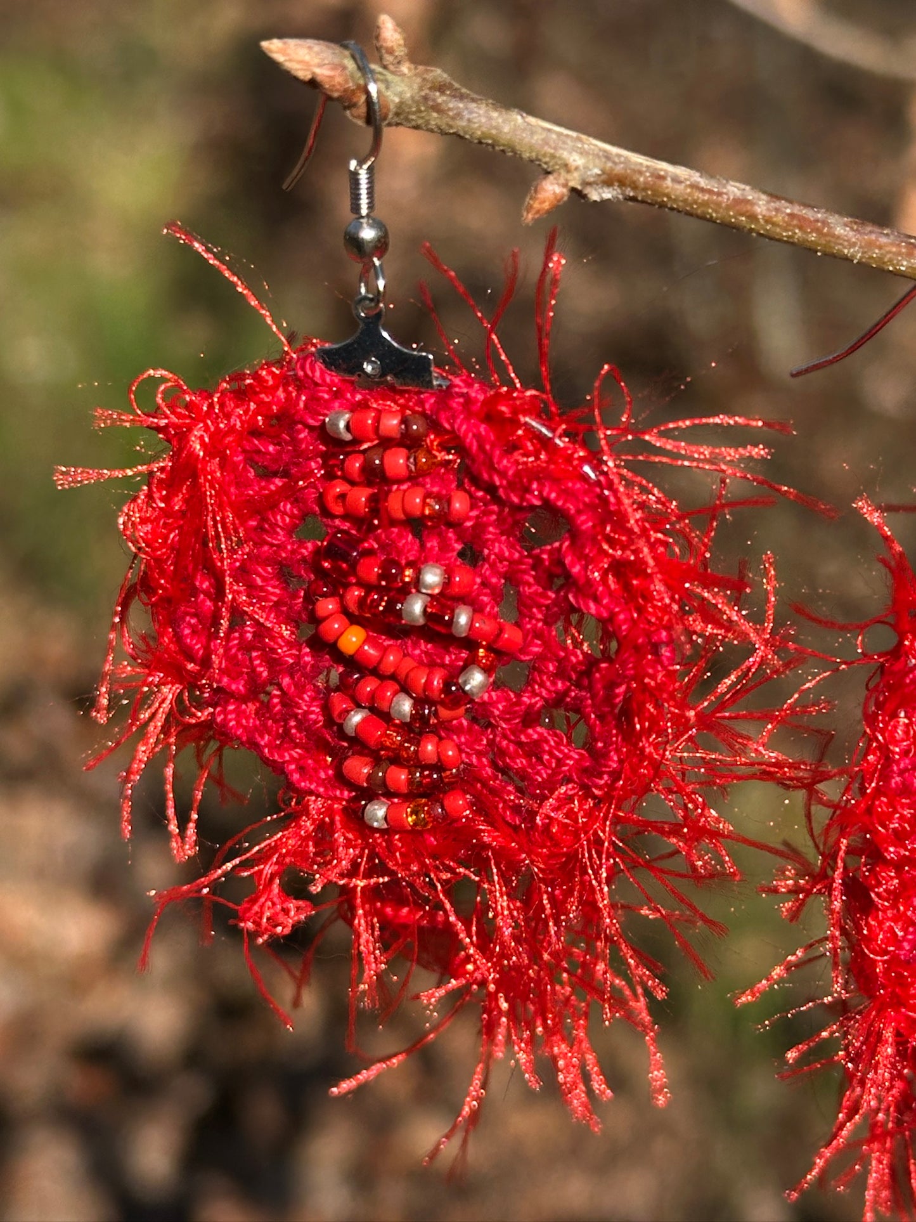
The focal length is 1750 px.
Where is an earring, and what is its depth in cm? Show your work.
Location: (452, 669)
Edge pixels: (179, 233), (657, 1096)
Apparent size = √((657 - 179)² + (1096 - 233)²) = 987 px
Real size ≈ 5.9 cm
Distance = focal length · real size / apparent size = 1750 · 5.9 / 987 = 10.5 cm
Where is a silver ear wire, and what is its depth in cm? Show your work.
Location: (371, 271)
Edge pixels: (347, 42), (381, 382)
Apparent size = √((381 - 347)² + (382 - 42)²) = 342 px
Real size ≈ 2.0 cm
Distance = focal length · real size / apparent size = 1750 · 2.0 / 342 = 10.2 cm
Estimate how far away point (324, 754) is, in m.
0.108
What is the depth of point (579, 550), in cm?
9.8
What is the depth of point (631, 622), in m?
0.098
